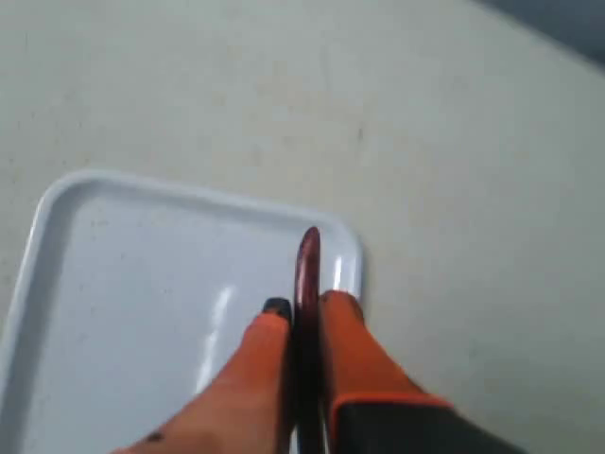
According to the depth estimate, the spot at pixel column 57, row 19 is 0.277 m from the camera.
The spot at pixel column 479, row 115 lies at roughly 0.383 m from the camera.
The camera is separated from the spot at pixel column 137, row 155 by 0.279 m.
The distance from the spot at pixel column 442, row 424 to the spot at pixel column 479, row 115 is 0.361 m.
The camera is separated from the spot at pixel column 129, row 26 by 0.292 m.
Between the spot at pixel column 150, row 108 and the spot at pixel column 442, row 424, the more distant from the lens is the spot at pixel column 150, row 108.
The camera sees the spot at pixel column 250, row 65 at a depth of 0.318 m.
